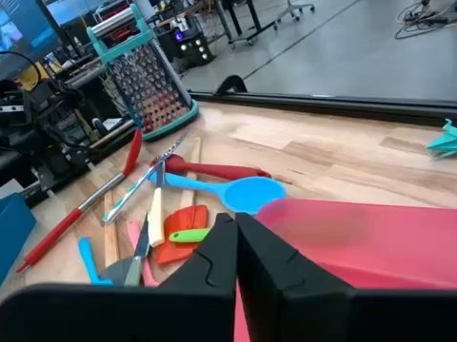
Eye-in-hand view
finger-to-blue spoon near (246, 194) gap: 26 centimeters
